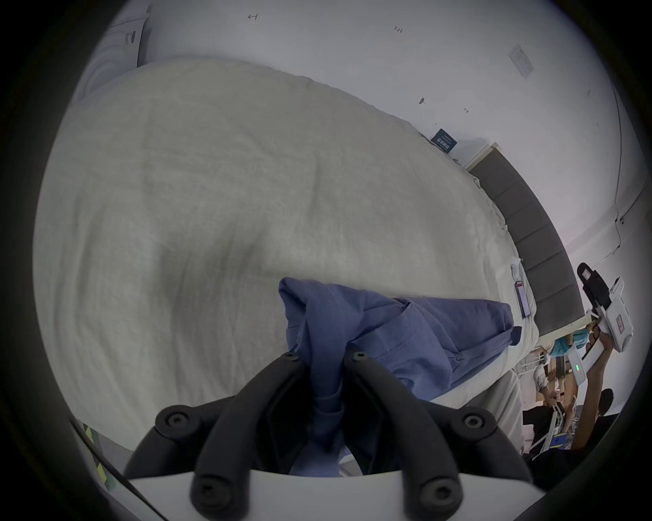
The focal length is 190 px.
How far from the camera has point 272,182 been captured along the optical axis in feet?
0.699

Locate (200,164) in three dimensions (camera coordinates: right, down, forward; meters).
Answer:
(-0.150, -0.115, 0.179)

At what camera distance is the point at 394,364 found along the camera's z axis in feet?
0.433

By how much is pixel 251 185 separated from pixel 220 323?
5.94 inches

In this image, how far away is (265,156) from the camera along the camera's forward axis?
8.91 inches

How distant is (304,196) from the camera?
0.736 feet

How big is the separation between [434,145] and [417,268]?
1.031 metres

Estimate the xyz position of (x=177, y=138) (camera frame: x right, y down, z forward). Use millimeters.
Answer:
(-208, -171, 177)

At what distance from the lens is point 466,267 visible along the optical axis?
352 millimetres

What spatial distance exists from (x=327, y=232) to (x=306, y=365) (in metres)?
0.156

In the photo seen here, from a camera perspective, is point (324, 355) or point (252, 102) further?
point (252, 102)

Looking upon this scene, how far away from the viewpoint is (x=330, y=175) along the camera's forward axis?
0.264 meters

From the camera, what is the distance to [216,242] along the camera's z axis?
156 millimetres

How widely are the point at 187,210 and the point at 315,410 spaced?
196mm

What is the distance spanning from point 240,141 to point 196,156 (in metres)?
0.068

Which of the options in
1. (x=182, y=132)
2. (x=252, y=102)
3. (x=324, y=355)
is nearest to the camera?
(x=324, y=355)

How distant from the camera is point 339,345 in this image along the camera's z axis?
94mm

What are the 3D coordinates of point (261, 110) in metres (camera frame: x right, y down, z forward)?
(-0.122, -0.284, 0.276)

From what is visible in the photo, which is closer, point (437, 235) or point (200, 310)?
point (200, 310)

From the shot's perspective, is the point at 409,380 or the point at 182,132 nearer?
the point at 409,380

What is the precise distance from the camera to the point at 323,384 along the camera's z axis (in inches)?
3.30

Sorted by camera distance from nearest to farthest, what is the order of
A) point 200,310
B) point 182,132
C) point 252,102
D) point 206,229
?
point 200,310 → point 206,229 → point 182,132 → point 252,102

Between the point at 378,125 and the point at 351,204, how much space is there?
47.0cm
